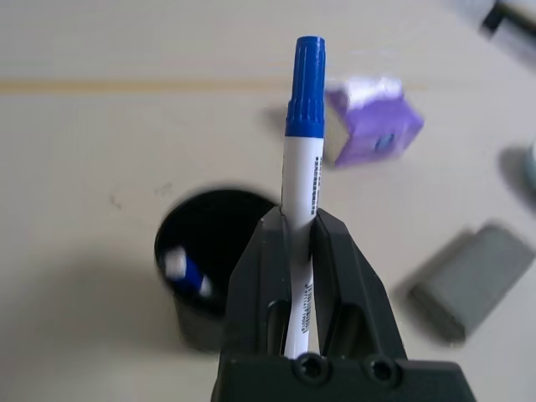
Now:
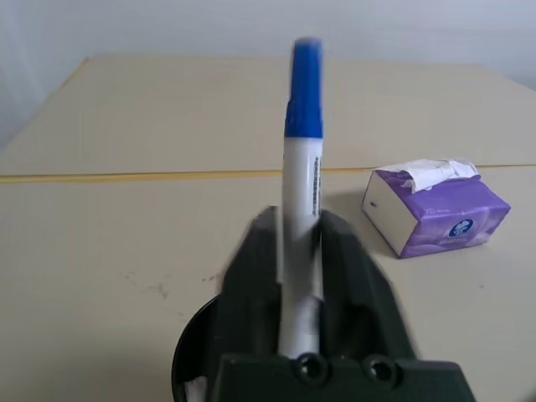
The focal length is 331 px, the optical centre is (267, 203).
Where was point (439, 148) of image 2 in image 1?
[371, 67]
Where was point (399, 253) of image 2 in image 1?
[332, 164]
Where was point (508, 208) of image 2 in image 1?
[423, 123]
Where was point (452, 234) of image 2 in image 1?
[377, 147]
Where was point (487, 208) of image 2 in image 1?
[406, 124]
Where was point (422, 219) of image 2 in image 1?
[354, 134]
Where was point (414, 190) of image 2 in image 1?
[349, 109]
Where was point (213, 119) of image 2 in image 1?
[145, 23]
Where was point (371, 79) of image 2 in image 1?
out of view
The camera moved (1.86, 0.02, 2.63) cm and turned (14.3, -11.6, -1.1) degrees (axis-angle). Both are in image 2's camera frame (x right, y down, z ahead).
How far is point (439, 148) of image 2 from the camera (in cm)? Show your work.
Match in image 1: (371, 67)
Lens distortion: small
Without the rotation = (371, 67) rotated by (-14.3, 11.6, 1.1) degrees = (442, 152)
Parallax in y = 152 - 148 = 4 px, too small to triangulate
Depth ≈ 55.1 cm
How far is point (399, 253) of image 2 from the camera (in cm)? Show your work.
Match in image 1: (332, 164)
Lens distortion: small
Without the rotation = (332, 164) rotated by (-14.3, 11.6, 1.1) degrees = (406, 250)
Parallax in x = 406 - 399 = 7 px, too small to triangulate
Depth ≈ 34.6 cm
